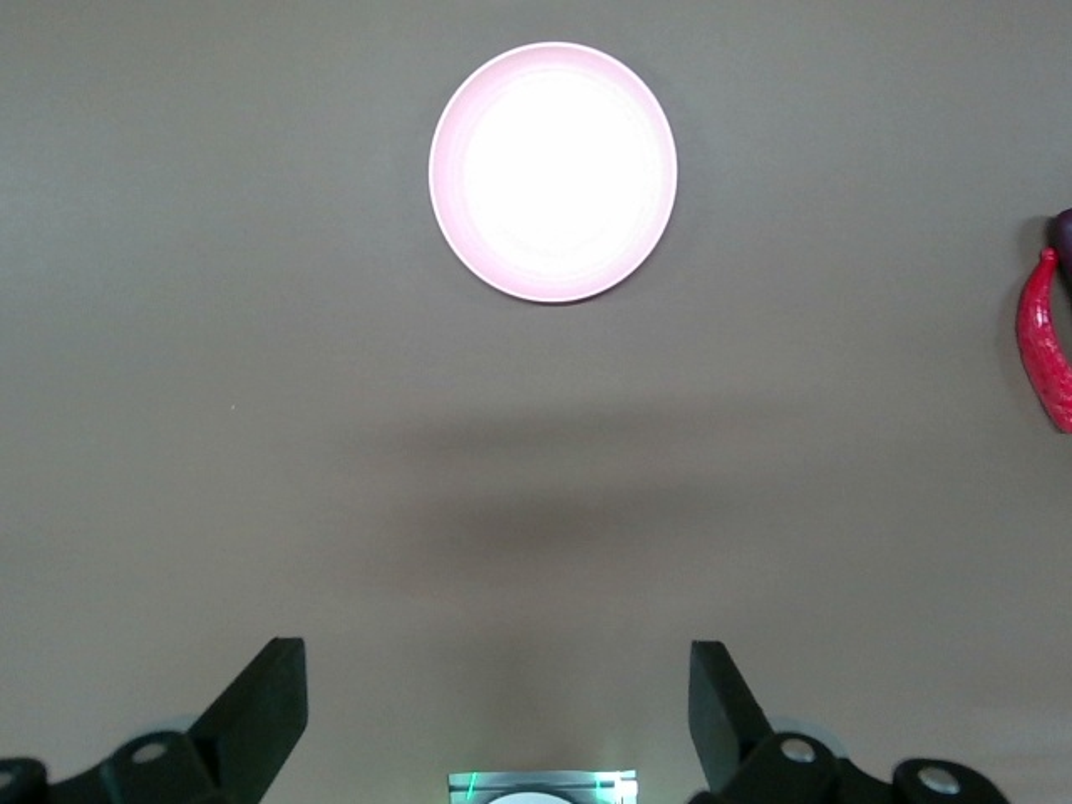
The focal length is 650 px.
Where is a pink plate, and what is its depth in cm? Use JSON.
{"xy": [553, 166], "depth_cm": 52.9}
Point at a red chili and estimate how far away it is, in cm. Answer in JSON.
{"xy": [1047, 367], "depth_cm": 53.2}
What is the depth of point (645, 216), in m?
0.53
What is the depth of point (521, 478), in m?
0.59
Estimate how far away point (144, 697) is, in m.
0.66
